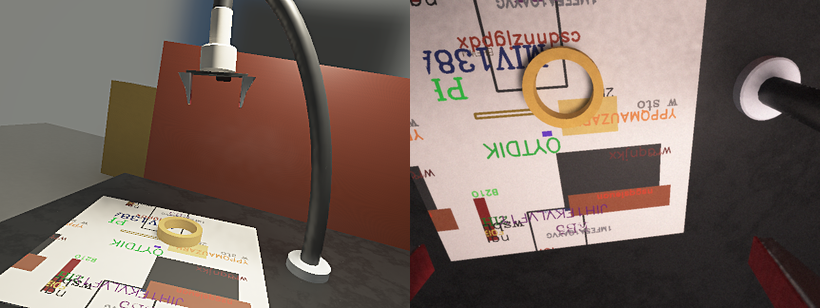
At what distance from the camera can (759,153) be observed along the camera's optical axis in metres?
0.450

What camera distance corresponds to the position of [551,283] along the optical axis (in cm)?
53.1

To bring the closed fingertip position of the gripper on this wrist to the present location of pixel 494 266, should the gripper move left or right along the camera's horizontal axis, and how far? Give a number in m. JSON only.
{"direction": "left", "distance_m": 0.217}

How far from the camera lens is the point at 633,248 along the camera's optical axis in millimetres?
516

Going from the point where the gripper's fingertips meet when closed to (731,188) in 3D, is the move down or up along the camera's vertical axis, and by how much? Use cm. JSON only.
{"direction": "down", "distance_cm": 3.0}

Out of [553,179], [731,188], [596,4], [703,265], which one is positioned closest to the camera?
[596,4]

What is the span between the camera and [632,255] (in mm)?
523

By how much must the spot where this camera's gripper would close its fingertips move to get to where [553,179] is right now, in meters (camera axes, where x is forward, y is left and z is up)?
(0.335, 0.090, -0.008)

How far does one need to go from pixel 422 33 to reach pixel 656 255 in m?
0.512

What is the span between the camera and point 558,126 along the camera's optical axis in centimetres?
35.7

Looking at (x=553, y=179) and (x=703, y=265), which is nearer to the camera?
(x=553, y=179)

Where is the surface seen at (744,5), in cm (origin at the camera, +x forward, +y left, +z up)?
(34.2, -16.7, 19.2)

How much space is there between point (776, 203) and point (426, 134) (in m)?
0.598

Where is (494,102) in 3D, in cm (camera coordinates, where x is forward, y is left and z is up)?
(35.6, 16.3, 6.9)

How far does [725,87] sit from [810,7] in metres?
0.144

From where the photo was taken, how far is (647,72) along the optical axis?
0.363 m

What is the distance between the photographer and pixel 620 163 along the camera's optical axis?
1.385 ft

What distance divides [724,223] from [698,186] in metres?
0.112

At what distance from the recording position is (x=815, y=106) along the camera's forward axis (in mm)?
276

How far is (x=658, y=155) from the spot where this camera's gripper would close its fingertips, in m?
0.349

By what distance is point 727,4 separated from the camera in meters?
0.339

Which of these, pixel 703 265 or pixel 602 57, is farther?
pixel 703 265

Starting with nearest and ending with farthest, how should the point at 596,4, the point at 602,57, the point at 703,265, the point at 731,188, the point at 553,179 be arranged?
the point at 596,4 < the point at 602,57 < the point at 553,179 < the point at 731,188 < the point at 703,265

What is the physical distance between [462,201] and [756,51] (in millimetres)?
493

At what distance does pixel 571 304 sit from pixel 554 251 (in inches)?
6.42

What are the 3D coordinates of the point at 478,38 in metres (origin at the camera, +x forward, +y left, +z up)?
(0.320, 0.165, 0.140)

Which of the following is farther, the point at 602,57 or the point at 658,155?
the point at 658,155
